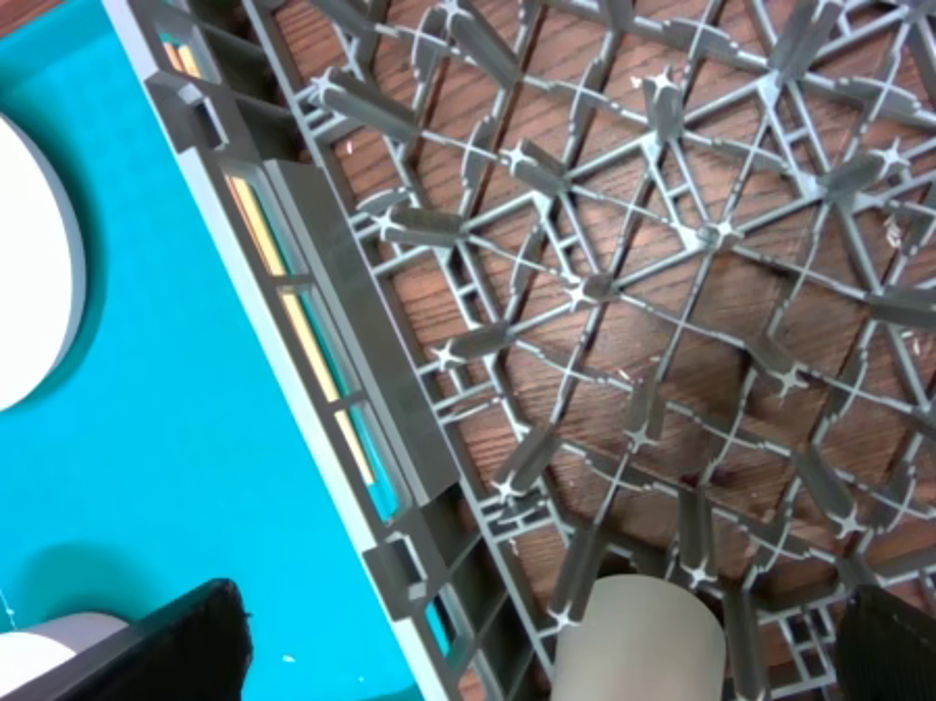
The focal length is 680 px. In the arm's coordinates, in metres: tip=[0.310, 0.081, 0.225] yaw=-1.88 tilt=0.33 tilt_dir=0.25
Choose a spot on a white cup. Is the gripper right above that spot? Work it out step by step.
White cup: at (639, 656)
Spot straight below the gripper: (627, 374)
Gap right in the image ≈ 0.011 m
Gap up in the image ≈ -0.103 m
Image right, in the arm's axes = (cos(yaw), sin(yaw)) = (cos(-1.88), sin(-1.88)) = (-0.304, -0.953)
Image up, in the arm's axes = (-sin(yaw), cos(yaw)) = (0.953, -0.304)
Move = gap right * image right + gap up * image up = 0.011 * (-0.304, -0.953) + (-0.103) * (0.953, -0.304) = (-0.102, 0.021) m
Goal = tip + move = (0.310, 0.081) + (-0.102, 0.021) = (0.208, 0.102) m
Length of the move = sqrt((-0.102)^2 + 0.021^2) = 0.104 m
Lined up (within 0.02 m)? 0.104 >= 0.02, so no
